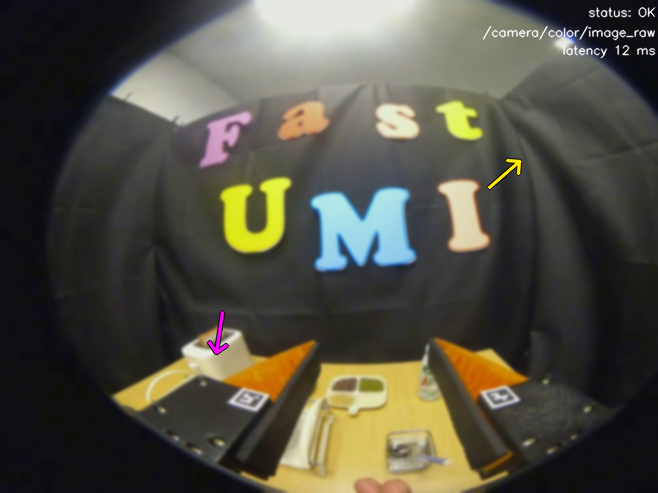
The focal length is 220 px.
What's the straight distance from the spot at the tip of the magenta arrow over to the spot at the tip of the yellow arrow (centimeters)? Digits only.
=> 128.2
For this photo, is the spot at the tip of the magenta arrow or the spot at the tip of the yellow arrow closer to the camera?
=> spot at the tip of the magenta arrow
